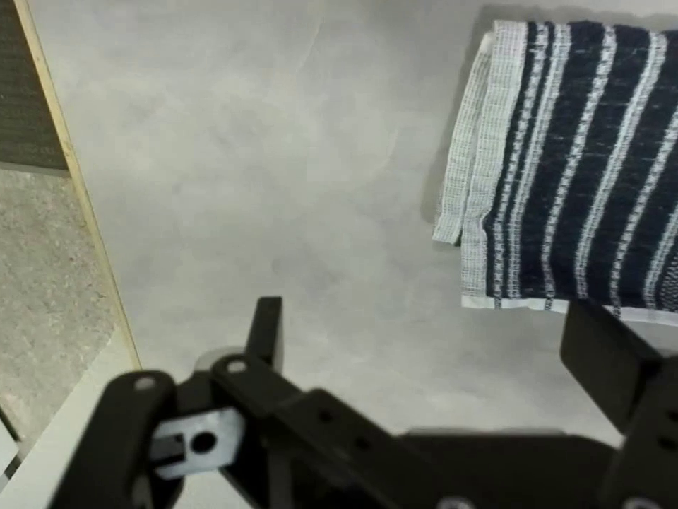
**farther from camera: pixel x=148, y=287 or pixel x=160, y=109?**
pixel x=148, y=287

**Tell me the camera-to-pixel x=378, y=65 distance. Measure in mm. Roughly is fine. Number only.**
269

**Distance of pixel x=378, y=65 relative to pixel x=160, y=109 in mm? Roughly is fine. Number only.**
135

